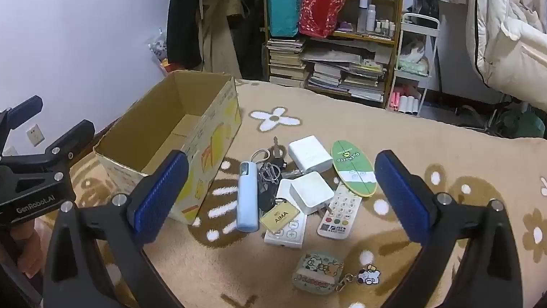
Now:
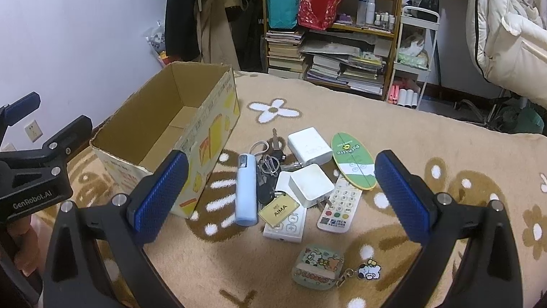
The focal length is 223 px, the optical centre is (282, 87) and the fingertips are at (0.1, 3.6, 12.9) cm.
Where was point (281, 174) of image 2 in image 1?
[282, 181]
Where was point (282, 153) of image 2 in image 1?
[283, 161]
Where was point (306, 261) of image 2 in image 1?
[306, 266]
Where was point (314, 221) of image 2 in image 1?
[314, 227]
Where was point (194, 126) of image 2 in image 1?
[196, 135]
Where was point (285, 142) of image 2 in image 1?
[286, 150]
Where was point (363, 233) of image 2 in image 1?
[362, 239]
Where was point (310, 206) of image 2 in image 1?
[311, 213]
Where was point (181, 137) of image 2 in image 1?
[183, 145]
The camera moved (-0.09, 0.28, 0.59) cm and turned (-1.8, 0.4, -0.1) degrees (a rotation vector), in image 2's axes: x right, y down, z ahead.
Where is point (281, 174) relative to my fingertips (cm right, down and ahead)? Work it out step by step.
In image 1: (282, 181)
Lens distortion: small
Corrected for the turn = (282, 181) rotated by (1.8, -0.4, 0.1) degrees = (280, 173)
Disparity in x = 280 - 281 = -1 px, too small to triangulate
Depth ~ 31.5 cm
Right of the camera ~ -0.1 cm
Down from the camera ~ 12.9 cm
Offset = (right, down, depth) - fingertips = (-0.1, 12.9, 31.5) - (0.1, 3.6, 12.9) = (-0.2, 9.3, 18.6) cm
Would the fingertips close on that exact spot? no
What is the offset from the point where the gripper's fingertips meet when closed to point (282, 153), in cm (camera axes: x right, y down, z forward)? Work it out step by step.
In image 1: (283, 161)
Lens distortion: small
Corrected for the turn = (283, 161) rotated by (1.8, -0.4, 0.1) degrees = (281, 153)
Disparity in x = 281 - 282 = -1 px, too small to triangulate
Depth ~ 35.5 cm
Right of the camera ~ 0.0 cm
Down from the camera ~ 10.7 cm
Offset = (right, down, depth) - fingertips = (0.0, 10.7, 35.5) - (0.1, 3.6, 12.9) = (-0.1, 7.1, 22.6) cm
Would the fingertips close on that exact spot? no
